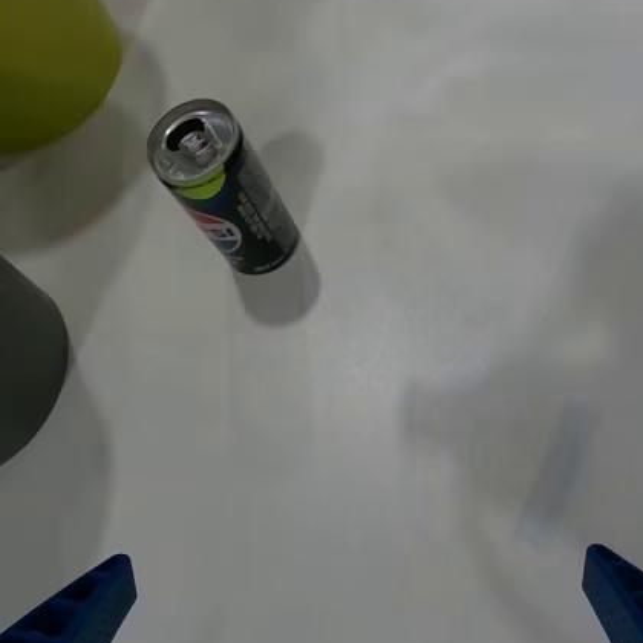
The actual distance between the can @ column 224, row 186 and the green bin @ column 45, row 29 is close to 8.9 inches.
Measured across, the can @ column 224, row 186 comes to 1.9 inches.
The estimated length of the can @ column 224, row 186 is 4.3 inches.
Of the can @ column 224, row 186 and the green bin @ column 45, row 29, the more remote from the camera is the green bin.
